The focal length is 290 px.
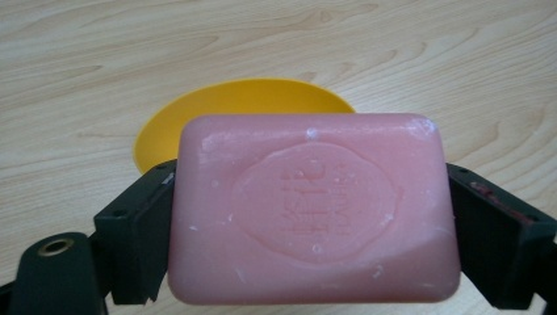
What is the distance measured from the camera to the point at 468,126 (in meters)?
0.241

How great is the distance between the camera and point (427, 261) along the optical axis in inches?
2.81

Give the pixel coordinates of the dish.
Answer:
(230, 109)

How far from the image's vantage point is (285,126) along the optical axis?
0.256ft

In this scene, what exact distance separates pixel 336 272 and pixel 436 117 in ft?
0.720

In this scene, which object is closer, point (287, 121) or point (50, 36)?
point (287, 121)

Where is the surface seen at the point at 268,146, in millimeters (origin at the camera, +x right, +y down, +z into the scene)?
(-3, -3, 76)

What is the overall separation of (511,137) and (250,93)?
0.227m

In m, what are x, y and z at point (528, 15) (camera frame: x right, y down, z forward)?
(0.265, -0.152, 0.301)

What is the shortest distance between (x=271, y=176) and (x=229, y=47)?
0.208 metres

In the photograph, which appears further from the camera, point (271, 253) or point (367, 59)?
point (367, 59)

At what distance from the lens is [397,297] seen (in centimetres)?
7.0

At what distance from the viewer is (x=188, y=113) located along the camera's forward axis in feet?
0.560

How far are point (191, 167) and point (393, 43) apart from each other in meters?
0.259

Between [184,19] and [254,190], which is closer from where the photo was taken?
[254,190]

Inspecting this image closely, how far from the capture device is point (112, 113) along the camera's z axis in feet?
0.713

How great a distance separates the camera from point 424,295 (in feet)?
0.230

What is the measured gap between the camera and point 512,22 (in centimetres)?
29.5
